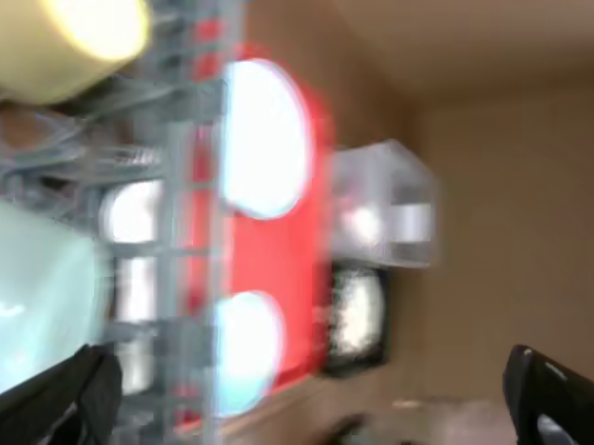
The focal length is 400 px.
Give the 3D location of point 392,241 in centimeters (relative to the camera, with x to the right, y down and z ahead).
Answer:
(20.9, 4.2, 86.4)

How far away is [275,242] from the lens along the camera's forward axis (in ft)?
1.70

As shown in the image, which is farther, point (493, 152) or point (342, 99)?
point (493, 152)

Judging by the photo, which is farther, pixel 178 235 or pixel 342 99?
pixel 342 99

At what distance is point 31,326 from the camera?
19.1 cm

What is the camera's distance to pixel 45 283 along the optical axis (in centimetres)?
19.5

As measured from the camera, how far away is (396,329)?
3.033ft

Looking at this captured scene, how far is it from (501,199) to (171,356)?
0.95 meters

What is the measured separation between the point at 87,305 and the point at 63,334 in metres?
0.02

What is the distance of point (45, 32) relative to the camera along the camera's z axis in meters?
0.21

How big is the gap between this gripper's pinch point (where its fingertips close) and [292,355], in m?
0.49

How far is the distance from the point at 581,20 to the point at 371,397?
2.614 ft

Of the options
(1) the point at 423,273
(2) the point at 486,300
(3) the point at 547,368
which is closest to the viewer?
(3) the point at 547,368

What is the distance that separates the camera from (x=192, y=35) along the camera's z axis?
0.34 m

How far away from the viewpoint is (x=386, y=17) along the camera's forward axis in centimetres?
70.7

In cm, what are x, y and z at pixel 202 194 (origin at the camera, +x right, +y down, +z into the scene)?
(-7.6, -2.2, 32.6)

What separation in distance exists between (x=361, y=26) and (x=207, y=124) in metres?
0.54

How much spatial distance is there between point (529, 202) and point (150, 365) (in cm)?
96.5

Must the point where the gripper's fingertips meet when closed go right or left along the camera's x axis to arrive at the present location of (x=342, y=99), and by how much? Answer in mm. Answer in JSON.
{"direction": "right", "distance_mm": 75}

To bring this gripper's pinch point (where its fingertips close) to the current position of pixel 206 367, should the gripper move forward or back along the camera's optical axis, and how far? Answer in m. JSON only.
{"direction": "forward", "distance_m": 0.205}

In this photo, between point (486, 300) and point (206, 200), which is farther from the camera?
point (486, 300)

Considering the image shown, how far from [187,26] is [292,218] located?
279mm

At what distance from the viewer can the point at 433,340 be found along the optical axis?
1.07 m

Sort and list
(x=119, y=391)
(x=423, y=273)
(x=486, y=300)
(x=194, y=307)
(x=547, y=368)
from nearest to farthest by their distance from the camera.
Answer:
(x=547, y=368) → (x=119, y=391) → (x=194, y=307) → (x=486, y=300) → (x=423, y=273)

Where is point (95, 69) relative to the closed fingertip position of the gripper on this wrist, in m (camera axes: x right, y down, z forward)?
(-0.119, -0.123, 0.141)

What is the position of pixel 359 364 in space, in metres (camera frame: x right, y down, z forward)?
(0.115, 0.259, 0.729)

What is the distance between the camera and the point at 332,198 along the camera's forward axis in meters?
0.63
